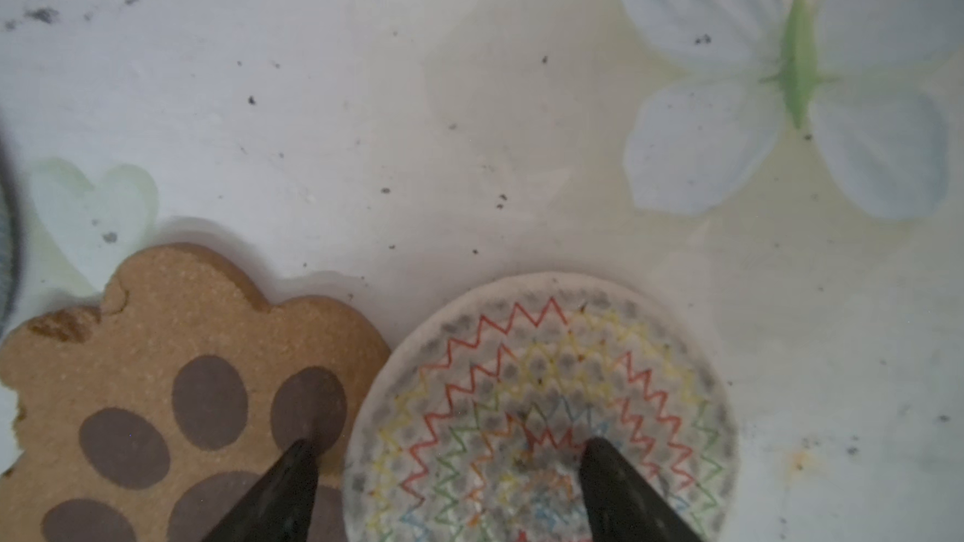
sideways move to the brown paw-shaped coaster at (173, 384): Left by 7 cm.
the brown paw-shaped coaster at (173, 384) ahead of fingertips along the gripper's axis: 1 cm.
